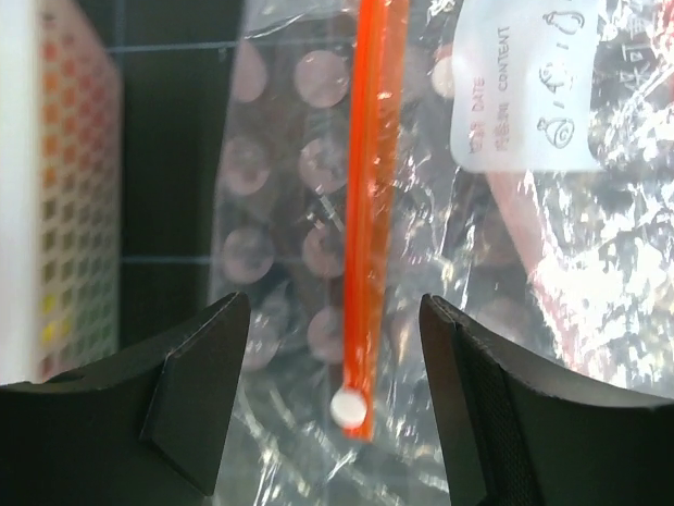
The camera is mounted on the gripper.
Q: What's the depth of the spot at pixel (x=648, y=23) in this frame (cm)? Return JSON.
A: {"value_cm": 15.4}
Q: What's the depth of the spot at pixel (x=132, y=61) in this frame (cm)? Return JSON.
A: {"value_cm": 21.0}
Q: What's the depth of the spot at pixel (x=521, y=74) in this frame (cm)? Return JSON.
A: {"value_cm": 15.5}
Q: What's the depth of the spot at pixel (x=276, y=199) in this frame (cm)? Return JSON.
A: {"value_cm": 19.7}
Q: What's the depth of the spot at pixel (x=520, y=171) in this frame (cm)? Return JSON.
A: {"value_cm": 15.5}
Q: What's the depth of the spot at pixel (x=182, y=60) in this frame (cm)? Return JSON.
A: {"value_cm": 20.8}
